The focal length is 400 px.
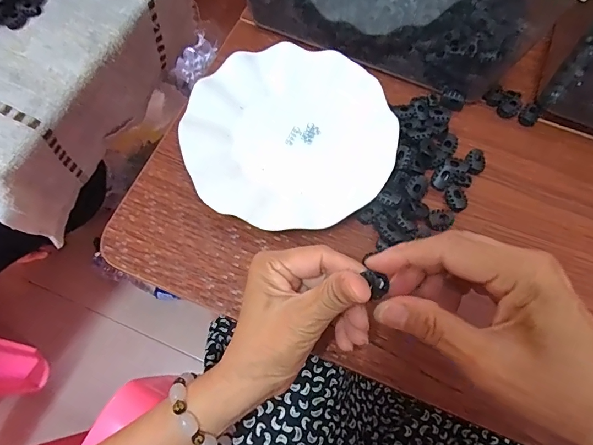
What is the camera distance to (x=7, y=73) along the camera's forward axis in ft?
1.334

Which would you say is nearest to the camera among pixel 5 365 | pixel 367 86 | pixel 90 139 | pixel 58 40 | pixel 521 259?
pixel 521 259

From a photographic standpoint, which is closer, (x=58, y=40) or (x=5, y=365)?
(x=58, y=40)

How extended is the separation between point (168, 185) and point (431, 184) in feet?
0.764

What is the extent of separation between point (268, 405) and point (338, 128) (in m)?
0.274

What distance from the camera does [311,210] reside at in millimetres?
335

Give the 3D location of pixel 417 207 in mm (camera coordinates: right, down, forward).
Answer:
(102, -13, 339)

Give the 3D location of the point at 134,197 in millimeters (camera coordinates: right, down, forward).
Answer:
(-141, -22, 344)

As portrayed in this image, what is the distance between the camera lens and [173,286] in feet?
1.039

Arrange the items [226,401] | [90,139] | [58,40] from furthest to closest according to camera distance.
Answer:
[90,139] > [58,40] > [226,401]

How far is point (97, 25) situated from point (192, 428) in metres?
0.427

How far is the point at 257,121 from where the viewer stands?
37.5 centimetres

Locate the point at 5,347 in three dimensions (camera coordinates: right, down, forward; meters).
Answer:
(-0.512, 0.220, 0.695)

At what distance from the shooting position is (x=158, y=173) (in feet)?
1.149

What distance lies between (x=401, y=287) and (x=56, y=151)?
1.291 ft

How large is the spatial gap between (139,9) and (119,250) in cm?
29.9

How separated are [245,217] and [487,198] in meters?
0.215

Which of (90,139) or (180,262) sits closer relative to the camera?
(180,262)

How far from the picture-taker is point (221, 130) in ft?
1.185

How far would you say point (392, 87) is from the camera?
0.399 meters

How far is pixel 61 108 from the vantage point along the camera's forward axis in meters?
0.404

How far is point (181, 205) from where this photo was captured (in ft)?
1.123
